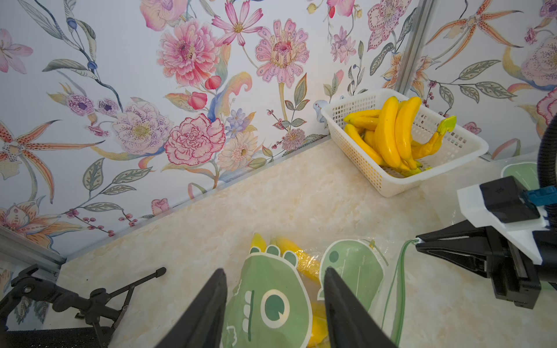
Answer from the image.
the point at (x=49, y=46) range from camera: 31.0 centimetres
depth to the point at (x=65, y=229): 48.2 centimetres
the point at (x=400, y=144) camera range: 46.0 centimetres
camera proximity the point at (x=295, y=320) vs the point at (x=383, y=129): the point at (x=295, y=320)
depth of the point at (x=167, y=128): 45.9 centimetres
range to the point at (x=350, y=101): 64.3 centimetres
